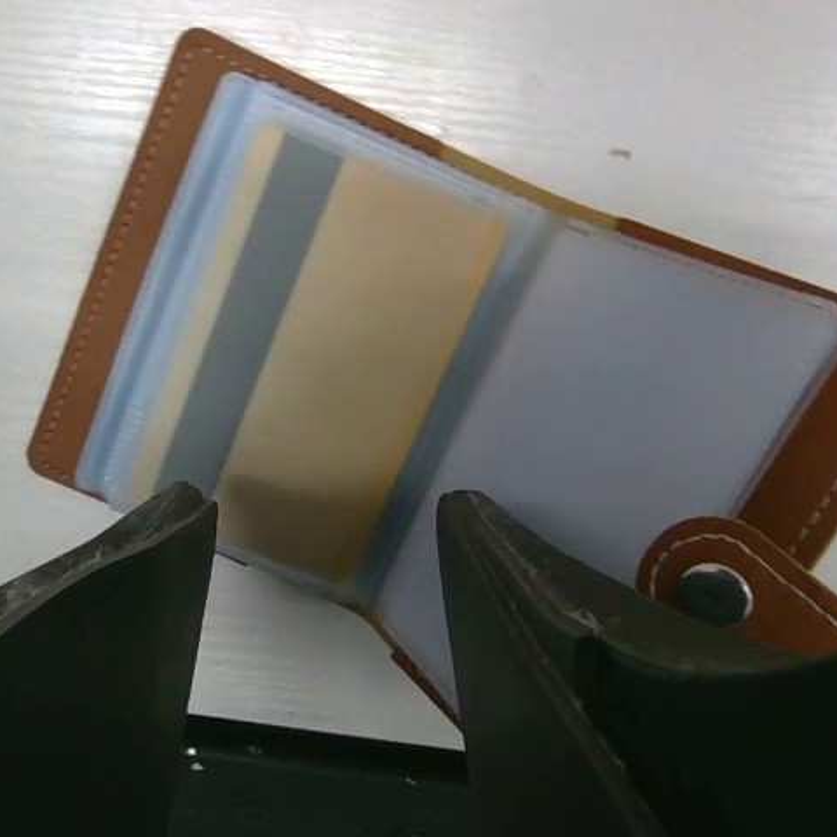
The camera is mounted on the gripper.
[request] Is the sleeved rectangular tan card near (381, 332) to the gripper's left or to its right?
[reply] right
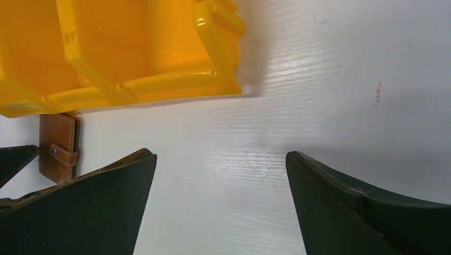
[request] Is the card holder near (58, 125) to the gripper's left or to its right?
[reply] left
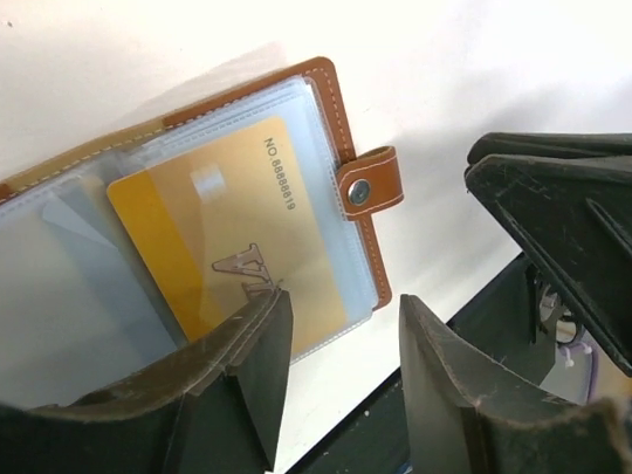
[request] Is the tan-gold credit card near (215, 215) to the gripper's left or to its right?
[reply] left
